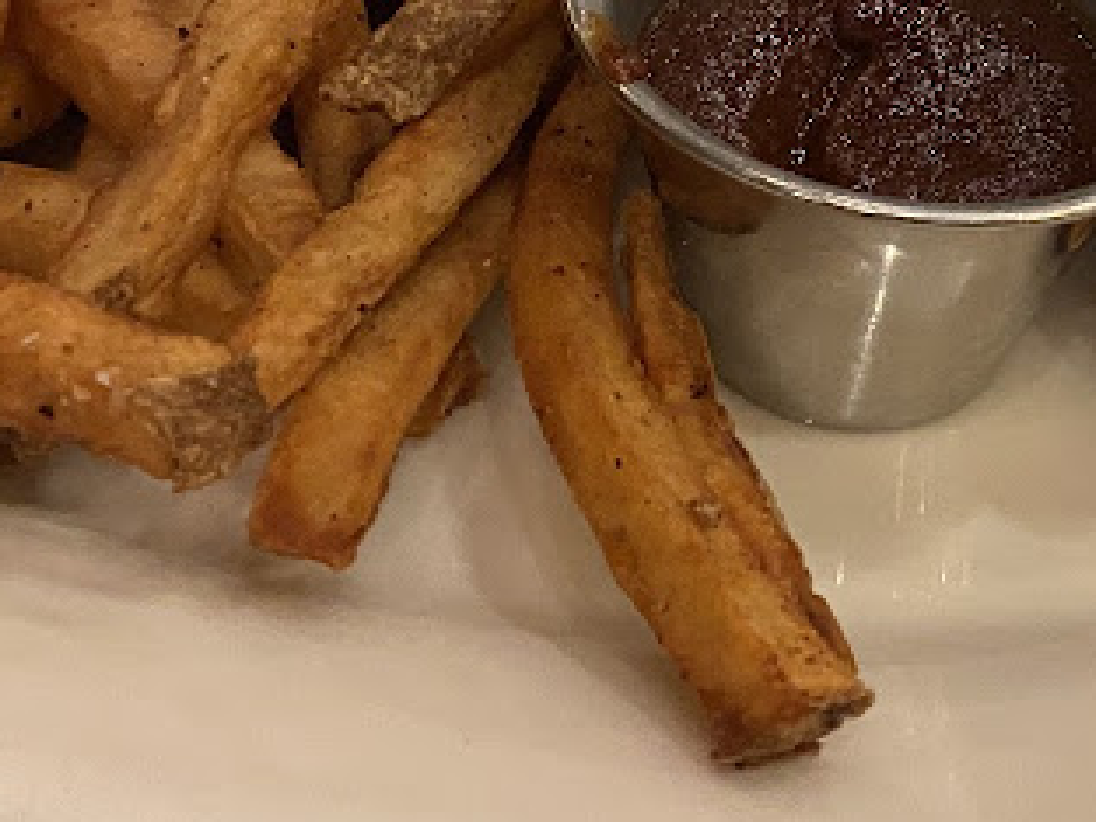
> Can I get the width of the crispy french fry at (656, 463)? I need it in millimetres.
11
